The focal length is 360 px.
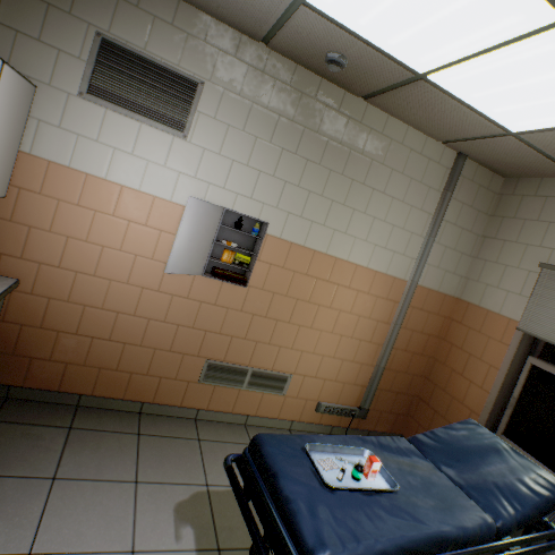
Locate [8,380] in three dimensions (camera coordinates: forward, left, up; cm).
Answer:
(289, 208, -78)

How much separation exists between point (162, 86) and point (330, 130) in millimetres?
1449

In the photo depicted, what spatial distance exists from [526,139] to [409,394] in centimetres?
292

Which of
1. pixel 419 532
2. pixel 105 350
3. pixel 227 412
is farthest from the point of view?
pixel 227 412

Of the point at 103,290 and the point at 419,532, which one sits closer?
the point at 419,532

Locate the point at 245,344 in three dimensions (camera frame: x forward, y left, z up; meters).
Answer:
(3.47, 0.30, -0.63)

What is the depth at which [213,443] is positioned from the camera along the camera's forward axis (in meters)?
3.24

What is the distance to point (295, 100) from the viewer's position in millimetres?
3025

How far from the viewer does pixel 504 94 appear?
7.67 feet

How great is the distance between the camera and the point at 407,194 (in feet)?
11.9

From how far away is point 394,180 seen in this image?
11.6 feet

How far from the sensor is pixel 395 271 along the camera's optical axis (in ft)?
12.5

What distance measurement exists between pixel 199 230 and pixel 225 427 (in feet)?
6.33

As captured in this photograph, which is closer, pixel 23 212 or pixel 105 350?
pixel 23 212

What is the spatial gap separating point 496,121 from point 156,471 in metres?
3.68

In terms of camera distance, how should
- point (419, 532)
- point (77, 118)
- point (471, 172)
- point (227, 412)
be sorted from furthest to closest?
point (471, 172), point (227, 412), point (77, 118), point (419, 532)

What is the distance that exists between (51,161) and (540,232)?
4306 millimetres

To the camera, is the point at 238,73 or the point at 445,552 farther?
the point at 238,73

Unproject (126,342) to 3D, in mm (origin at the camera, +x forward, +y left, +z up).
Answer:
(3105, 1270, -538)

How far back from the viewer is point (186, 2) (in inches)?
102

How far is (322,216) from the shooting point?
3.39m

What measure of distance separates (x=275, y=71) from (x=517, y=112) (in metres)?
1.86

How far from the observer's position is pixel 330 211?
3.40m
